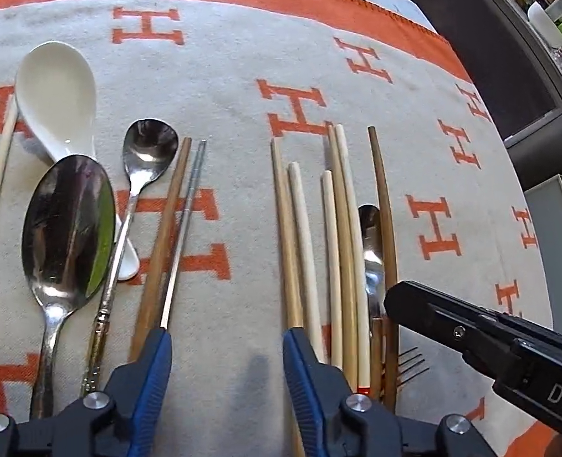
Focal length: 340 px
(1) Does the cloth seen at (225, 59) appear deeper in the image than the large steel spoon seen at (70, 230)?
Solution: Yep.
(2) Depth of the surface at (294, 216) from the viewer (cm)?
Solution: I'd estimate 17.9 centimeters.
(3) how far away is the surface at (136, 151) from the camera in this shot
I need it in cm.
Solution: 14.8 centimeters, roughly.
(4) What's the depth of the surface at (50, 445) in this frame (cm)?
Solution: The surface at (50, 445) sits about 5.4 centimeters away.
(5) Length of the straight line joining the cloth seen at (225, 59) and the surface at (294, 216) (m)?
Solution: I get 0.112 meters.
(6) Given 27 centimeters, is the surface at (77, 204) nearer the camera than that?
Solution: Yep.
